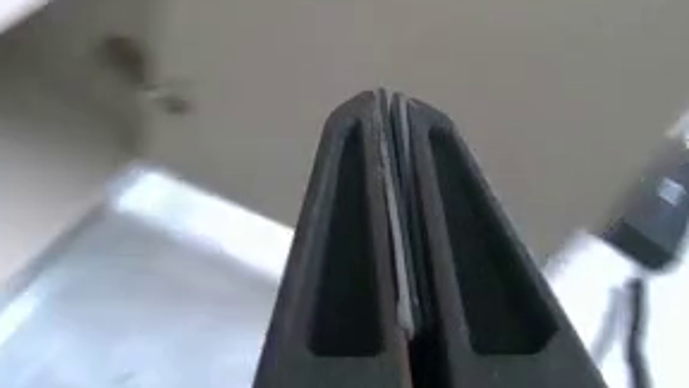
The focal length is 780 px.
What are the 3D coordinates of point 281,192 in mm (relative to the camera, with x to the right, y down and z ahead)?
(-57, -2, 713)

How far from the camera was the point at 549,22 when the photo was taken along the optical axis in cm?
47.7

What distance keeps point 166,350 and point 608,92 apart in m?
0.502

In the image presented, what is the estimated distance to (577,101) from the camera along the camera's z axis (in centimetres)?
51.4

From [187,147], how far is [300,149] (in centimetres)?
12.6

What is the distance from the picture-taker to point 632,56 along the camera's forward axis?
472 millimetres

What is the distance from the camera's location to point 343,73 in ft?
1.890

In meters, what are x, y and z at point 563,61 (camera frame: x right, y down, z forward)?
(0.138, -0.084, 0.494)

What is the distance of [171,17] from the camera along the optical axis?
612mm

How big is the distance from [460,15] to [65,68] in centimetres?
41.8

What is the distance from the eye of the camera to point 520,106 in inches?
20.99

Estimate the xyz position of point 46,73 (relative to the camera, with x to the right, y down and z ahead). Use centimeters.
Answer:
(-28.4, -11.6, 74.3)

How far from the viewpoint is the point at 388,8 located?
516 millimetres

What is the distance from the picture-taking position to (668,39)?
0.455 m

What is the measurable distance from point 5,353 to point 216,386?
0.200 meters

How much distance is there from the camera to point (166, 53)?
643 mm
